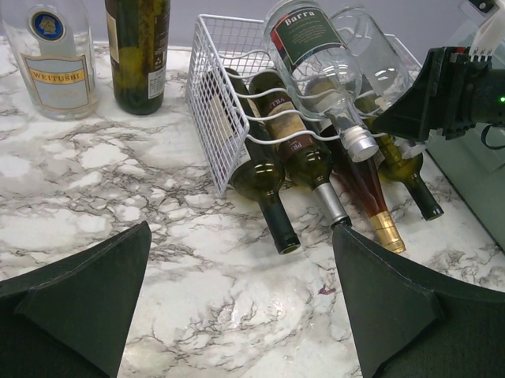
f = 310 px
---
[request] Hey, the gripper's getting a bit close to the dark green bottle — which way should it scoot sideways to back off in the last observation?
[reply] right
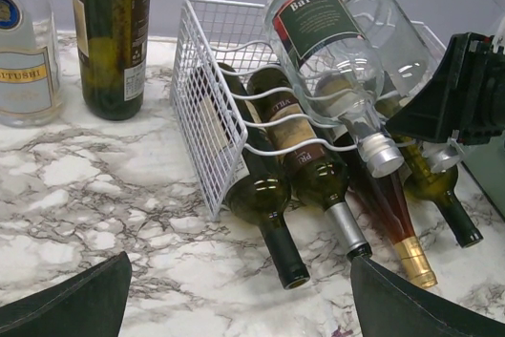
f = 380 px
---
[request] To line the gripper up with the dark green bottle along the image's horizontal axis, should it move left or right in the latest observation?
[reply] left
